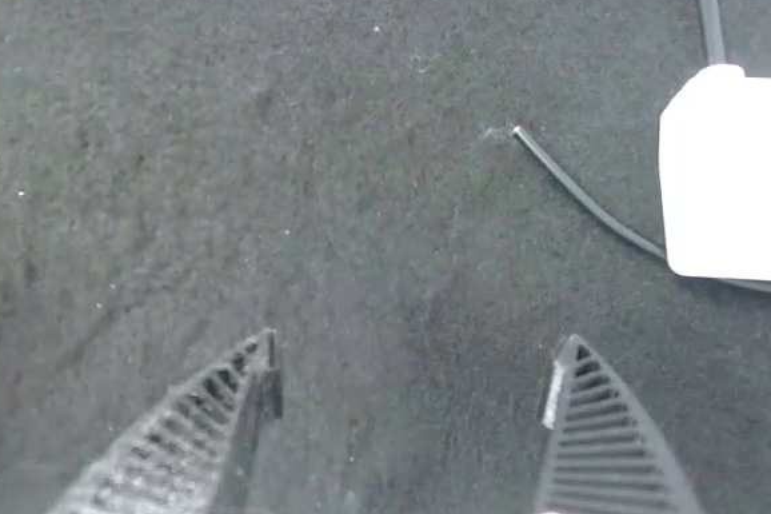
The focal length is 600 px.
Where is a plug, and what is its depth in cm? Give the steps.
Position in the image: (719, 172)
Edge pixels: (714, 64), (714, 278)
Apparent size = 278 - 64 = 214 px
Actual size ≈ 6.0 cm
Distance from the camera = focal length × actual size / apparent size = 600 × 6.0 / 214 = 16.8 cm
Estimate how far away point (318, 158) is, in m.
0.180
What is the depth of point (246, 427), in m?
0.107
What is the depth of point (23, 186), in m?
0.190
